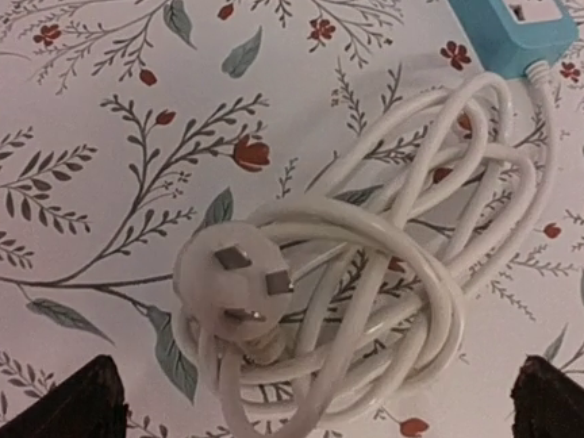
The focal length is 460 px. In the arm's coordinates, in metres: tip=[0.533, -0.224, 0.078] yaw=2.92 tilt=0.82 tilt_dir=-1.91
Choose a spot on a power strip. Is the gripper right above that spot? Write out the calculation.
Power strip: pixel (504, 3)
Spot straight below the gripper: (296, 367)
Gap right in the image ~ 0.099 m
Gap up in the image ~ 0.161 m
Image right, in the arm's axes = (cos(yaw), sin(yaw)) = (cos(2.92), sin(2.92)) = (-0.976, 0.220)
Image up, in the arm's axes = (-sin(yaw), cos(yaw)) = (-0.220, -0.976)
Move = gap right * image right + gap up * image up = 0.099 * (-0.976, 0.220) + 0.161 * (-0.220, -0.976) = (-0.132, -0.135) m
Goal = tip + move = (0.533, -0.224) + (-0.132, -0.135) = (0.401, -0.359) m
Length of the move = sqrt((-0.132)**2 + (-0.135)**2) = 0.189 m
Lined up (within 0.02 m)? 0.189 >= 0.02, so no
